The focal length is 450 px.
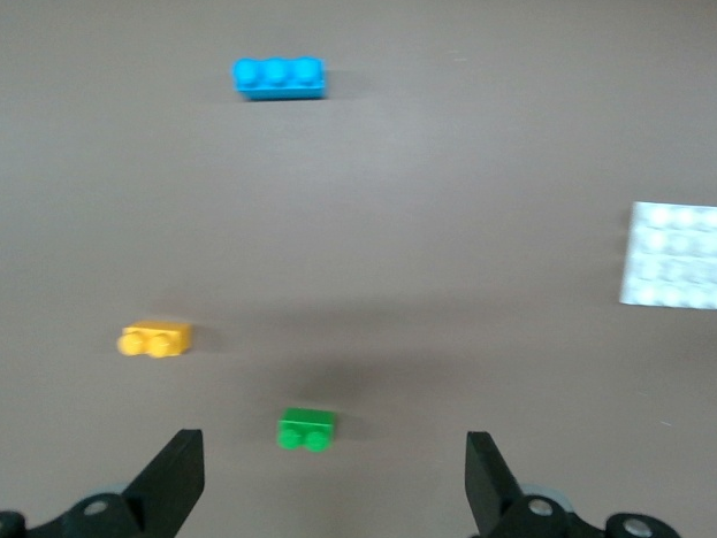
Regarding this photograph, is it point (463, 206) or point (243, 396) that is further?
point (243, 396)

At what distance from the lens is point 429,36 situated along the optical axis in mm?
517

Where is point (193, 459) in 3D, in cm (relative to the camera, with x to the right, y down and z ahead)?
(-5.8, 6.7, 15.7)

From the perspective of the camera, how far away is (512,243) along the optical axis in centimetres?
54.7

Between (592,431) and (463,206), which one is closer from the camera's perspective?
(463,206)

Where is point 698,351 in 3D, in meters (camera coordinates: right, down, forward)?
(0.437, 0.106, 0.562)

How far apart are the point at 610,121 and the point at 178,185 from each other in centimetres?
52.5

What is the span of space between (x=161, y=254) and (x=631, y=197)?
582mm

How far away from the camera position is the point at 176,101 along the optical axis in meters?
0.531

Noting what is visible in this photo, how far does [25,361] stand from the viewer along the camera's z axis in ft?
1.888

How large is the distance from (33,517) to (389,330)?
1.791 feet

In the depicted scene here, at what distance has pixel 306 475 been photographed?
59.1cm

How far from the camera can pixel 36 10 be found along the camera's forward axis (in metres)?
0.519

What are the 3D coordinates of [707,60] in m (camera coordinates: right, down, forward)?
(0.408, -0.244, 0.515)

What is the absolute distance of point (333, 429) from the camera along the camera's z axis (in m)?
0.582

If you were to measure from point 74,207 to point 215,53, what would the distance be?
10.04 inches

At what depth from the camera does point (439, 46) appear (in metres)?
0.518

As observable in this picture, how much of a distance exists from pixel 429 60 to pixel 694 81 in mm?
314

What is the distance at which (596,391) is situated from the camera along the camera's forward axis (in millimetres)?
570

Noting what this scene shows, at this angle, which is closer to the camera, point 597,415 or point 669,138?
point 669,138

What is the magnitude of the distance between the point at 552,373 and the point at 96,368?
0.590 m
